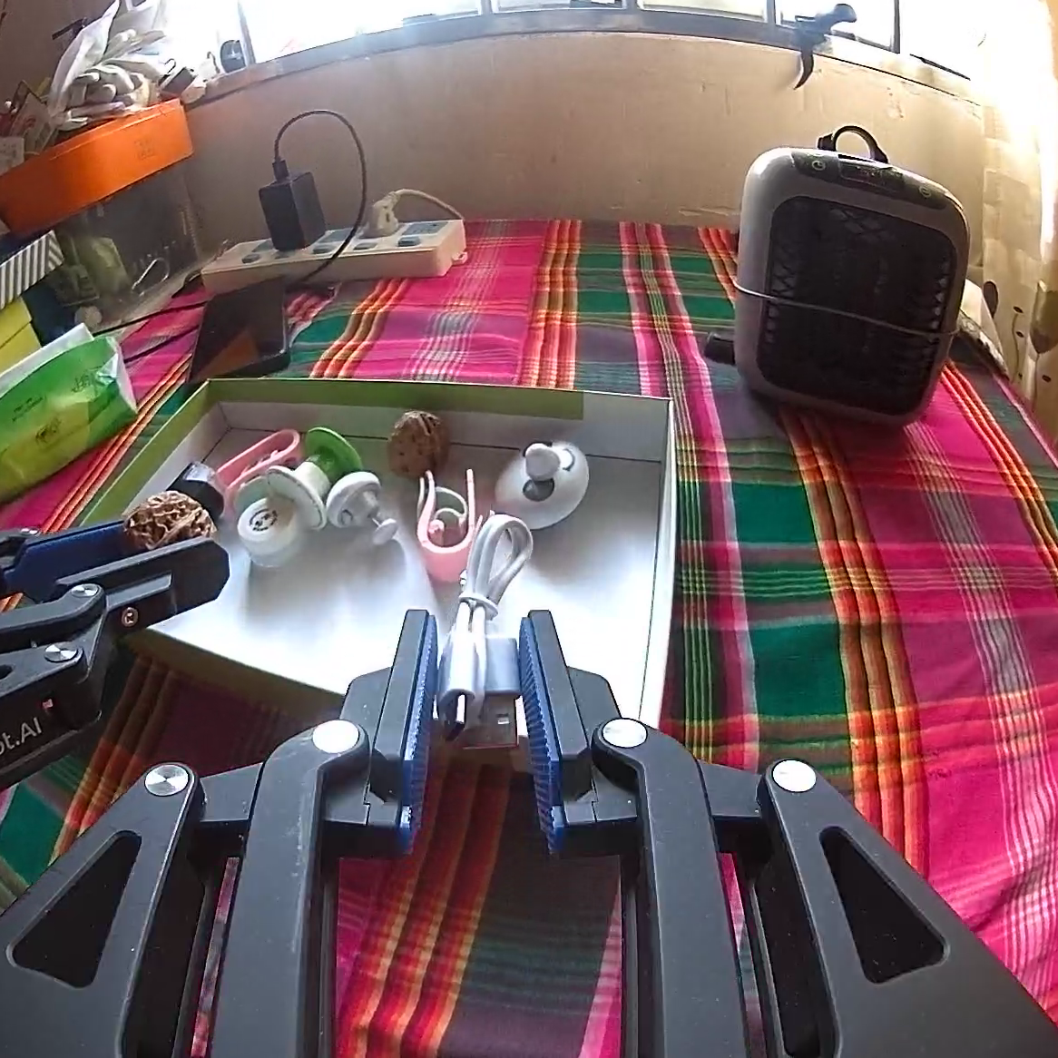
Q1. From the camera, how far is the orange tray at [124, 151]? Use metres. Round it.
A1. 0.41 metres or so.

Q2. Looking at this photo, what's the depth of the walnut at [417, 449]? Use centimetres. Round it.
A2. 23 centimetres or so.

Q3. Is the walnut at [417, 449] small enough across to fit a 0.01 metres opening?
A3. No.

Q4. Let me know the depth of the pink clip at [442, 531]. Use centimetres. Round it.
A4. Around 21 centimetres.

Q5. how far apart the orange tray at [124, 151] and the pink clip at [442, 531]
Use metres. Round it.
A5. roughly 0.53 metres

